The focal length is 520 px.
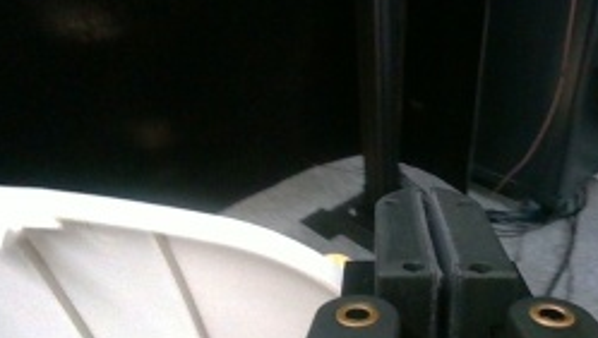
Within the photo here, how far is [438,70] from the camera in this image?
1495 mm

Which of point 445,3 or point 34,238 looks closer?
point 34,238

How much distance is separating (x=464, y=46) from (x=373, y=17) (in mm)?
271

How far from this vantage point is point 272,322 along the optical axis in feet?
0.386

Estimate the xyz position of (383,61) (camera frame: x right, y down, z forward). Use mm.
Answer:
(230, -291, 1417)

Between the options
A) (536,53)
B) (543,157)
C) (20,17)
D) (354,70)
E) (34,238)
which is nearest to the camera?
(34,238)

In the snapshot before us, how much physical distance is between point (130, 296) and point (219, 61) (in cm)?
127.8

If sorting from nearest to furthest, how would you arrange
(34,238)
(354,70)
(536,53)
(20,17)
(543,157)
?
(34,238), (20,17), (536,53), (543,157), (354,70)

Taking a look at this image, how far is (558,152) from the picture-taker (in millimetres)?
1429

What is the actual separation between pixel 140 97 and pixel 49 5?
0.254 metres

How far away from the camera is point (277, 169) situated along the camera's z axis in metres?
1.620

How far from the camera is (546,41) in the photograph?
49.71 inches

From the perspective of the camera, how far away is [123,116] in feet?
4.139

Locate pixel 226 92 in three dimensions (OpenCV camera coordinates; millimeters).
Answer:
(-179, -196, 1404)

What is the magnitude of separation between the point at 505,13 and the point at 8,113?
3.765ft

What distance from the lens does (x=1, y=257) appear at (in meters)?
0.125

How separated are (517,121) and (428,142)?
0.993 feet

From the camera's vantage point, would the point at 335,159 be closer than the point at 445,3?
No

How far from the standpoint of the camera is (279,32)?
56.46 inches

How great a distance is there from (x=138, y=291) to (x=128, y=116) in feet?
3.962

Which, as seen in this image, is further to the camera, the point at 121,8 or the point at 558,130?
the point at 558,130

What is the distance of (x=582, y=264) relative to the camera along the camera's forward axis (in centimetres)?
141.2

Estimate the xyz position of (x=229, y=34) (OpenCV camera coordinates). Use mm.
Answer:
(-164, -328, 1349)
